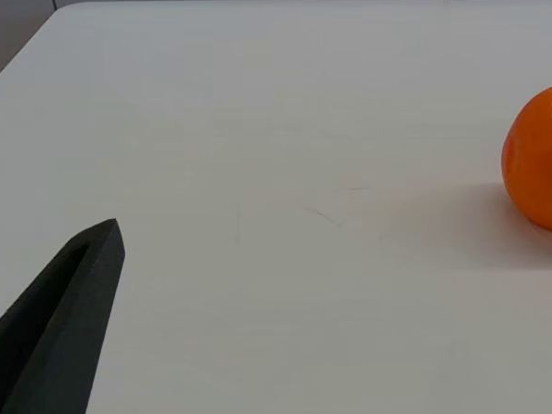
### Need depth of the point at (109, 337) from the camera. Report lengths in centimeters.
26.6 cm.

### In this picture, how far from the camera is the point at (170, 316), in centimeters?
27.6 cm.

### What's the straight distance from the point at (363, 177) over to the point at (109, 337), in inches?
6.9 in.

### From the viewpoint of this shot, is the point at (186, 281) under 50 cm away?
Yes.

